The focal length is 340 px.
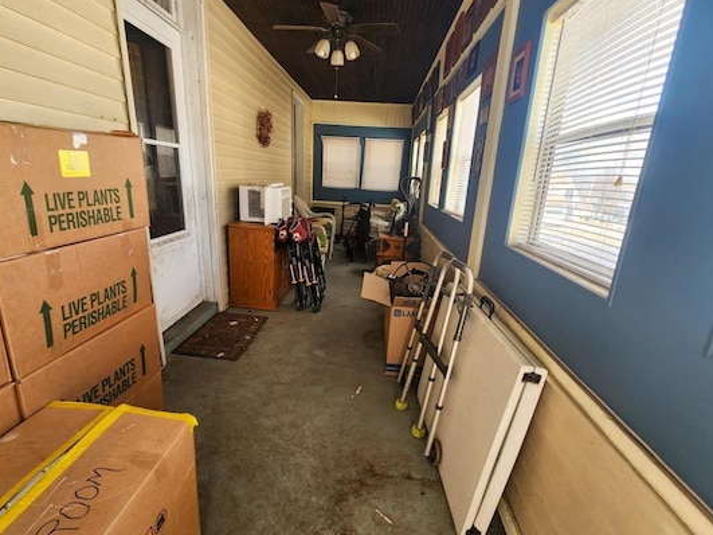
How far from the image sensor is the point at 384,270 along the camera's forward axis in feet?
9.86

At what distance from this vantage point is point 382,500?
1546 millimetres

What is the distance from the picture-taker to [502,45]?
2024 millimetres

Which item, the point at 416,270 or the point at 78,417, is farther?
the point at 416,270

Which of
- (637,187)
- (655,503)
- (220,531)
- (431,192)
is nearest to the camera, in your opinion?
(655,503)

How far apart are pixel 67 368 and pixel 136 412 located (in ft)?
1.43

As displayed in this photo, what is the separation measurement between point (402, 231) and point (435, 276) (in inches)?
111

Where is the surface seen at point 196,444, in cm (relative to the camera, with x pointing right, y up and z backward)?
(-87, -97, -180)

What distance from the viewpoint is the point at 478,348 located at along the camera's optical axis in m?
1.56

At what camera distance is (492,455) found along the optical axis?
1.28 meters

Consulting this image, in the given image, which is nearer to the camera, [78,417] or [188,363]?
[78,417]

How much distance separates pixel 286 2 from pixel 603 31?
299cm

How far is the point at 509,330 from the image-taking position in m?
1.65

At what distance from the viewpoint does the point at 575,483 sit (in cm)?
105

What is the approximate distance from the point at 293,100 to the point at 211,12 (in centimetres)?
311

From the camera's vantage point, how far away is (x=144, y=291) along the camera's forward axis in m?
1.72

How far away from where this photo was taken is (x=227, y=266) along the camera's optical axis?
3.65 meters

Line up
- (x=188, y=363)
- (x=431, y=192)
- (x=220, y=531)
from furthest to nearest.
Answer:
(x=431, y=192), (x=188, y=363), (x=220, y=531)

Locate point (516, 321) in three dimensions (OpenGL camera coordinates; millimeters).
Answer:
(762, -263, -1605)

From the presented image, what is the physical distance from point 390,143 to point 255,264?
17.2 ft

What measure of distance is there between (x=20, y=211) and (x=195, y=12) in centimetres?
268

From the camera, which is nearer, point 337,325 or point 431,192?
point 337,325

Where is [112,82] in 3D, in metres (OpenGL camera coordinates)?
(-1.44, 1.08, -2.01)
